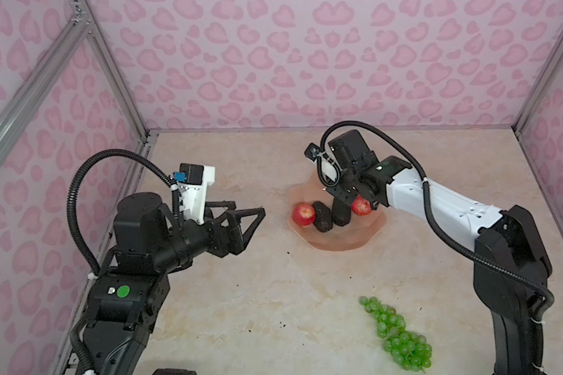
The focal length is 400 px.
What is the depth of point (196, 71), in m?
1.105
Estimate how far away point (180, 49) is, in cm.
105.5
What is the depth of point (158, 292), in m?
0.509
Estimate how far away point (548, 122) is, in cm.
113.8
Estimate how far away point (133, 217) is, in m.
0.503
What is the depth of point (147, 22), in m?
0.991
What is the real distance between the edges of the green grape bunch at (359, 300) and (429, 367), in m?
0.188
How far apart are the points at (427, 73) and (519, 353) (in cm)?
75.9
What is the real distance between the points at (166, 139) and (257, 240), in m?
0.475
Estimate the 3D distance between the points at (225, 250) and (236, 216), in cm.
5.5
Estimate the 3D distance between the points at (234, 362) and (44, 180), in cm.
55.5
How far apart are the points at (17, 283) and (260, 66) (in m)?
0.741
